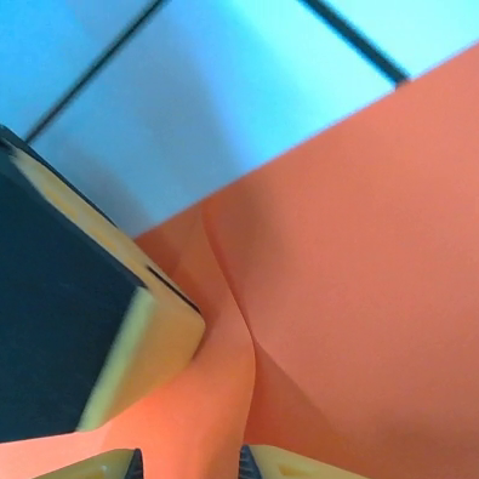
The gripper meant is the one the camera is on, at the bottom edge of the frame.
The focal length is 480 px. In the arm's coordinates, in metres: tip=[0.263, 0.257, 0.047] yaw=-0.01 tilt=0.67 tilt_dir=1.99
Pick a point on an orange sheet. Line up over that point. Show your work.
Orange sheet: pixel (377, 278)
Spot straight below the gripper: (235, 441)
Offset right in the picture ≈ 0.039 m
Offset up in the picture ≈ 0.041 m
Picture right, in the arm's axes = (cos(yaw), sin(yaw)) = (cos(-0.01), sin(-0.01)) = (1.000, -0.010)
Picture up, in the arm's axes = (-sin(yaw), cos(yaw)) = (0.010, 1.000)
Move = offset right × picture right + offset up × picture up = 0.039 × (1.000, -0.010) + 0.041 × (0.010, 1.000) = (0.039, 0.041) m
New position = tip + move = (0.263, 0.257) + (0.039, 0.041) = (0.302, 0.298) m
Distance to move = √(0.039² + 0.041²) = 0.057 m
Already lined up (within 0.02 m)? 0.057 ≥ 0.02, so no
